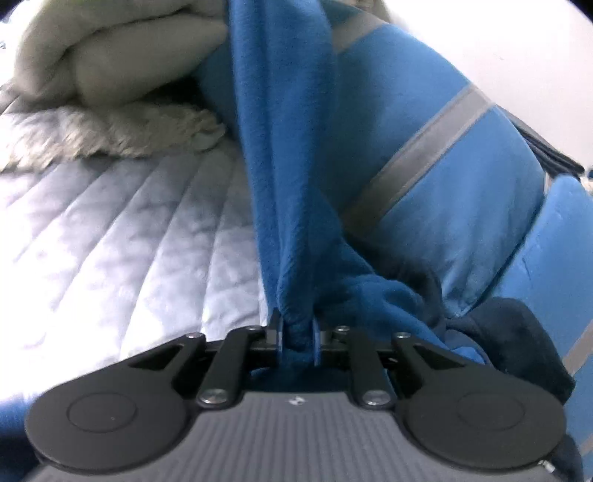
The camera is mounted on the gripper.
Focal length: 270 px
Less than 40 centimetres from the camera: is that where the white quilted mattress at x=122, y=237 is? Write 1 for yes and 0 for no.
1
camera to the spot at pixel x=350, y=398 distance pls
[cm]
roughly 5.6 centimetres
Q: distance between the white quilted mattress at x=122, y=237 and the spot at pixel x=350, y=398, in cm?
roughly 20.5 centimetres
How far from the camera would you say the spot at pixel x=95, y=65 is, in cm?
roughly 25.2 centimetres
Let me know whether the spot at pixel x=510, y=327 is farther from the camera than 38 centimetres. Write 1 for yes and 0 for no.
0
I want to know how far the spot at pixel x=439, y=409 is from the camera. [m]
roughly 0.047 metres
